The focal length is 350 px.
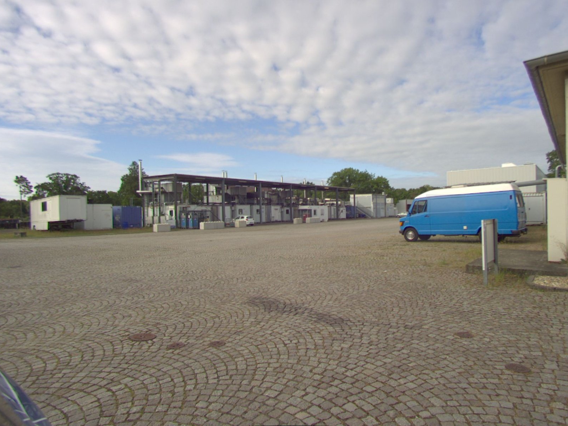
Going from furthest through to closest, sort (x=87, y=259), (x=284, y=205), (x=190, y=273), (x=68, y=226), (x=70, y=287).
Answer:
(x=284, y=205) → (x=68, y=226) → (x=87, y=259) → (x=190, y=273) → (x=70, y=287)

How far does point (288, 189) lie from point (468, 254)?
52.8 meters

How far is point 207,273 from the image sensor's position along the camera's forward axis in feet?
34.5

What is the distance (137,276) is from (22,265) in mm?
8002

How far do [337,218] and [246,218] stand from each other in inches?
1187

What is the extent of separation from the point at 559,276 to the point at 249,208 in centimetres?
5279

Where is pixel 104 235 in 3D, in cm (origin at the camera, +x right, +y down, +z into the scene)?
(-1810, 224, 3626)

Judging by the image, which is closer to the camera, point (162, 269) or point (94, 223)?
point (162, 269)

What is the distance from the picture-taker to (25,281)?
400 inches

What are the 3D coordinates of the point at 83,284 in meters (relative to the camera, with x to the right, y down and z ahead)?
(-5.13, 1.78, 9.21)

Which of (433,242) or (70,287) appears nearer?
(70,287)

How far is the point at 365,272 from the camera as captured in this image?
29.6 feet

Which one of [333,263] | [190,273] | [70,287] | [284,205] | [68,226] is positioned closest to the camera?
[70,287]

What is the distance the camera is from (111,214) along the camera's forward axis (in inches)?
1635

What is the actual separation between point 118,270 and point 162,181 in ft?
123

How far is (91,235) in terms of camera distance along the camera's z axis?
36679mm

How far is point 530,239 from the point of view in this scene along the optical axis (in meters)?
15.2

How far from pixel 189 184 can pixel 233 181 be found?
8495 mm

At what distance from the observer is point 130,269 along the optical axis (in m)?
12.0

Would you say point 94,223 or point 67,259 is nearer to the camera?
point 67,259

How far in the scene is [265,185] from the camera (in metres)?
64.3

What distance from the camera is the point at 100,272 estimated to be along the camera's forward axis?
1183 centimetres

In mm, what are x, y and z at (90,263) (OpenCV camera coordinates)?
(-7942, 2000, 14761)
